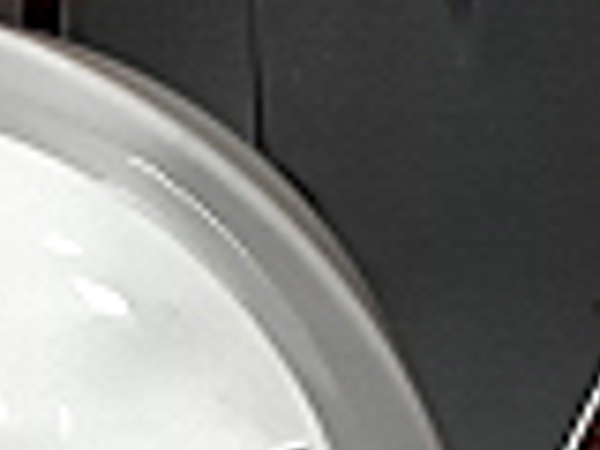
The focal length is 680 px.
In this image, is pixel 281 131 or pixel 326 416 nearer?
pixel 326 416

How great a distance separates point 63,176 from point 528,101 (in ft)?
1.029

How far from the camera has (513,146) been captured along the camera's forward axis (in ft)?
1.279

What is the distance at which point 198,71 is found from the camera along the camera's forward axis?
49.1 centimetres

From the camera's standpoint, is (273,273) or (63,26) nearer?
(273,273)

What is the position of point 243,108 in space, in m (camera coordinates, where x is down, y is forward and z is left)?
(-0.082, 0.473, 0.040)

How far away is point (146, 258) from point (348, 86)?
0.301 meters

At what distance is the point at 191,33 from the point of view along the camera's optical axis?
499 mm

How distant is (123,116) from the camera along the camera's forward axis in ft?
0.411

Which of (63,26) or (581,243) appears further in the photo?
(63,26)

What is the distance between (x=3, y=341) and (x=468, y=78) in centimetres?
31.8

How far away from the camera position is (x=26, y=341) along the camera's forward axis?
0.151 metres

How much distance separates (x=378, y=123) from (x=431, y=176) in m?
0.045

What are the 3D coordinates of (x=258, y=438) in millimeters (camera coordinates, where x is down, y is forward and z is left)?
(46, 149, 9)

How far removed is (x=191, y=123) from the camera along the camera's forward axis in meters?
0.128

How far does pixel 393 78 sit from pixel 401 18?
38 mm

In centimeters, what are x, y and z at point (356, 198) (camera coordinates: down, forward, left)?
(-1.6, 41.3, -3.3)

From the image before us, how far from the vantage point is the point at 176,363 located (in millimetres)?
147

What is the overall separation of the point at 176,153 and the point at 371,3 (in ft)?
1.069

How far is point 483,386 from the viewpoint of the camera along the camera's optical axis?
38.0cm

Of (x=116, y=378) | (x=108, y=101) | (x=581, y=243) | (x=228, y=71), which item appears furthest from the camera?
(x=228, y=71)

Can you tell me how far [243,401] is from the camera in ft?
0.481

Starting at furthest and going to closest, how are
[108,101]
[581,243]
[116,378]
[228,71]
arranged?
[228,71] → [581,243] → [116,378] → [108,101]
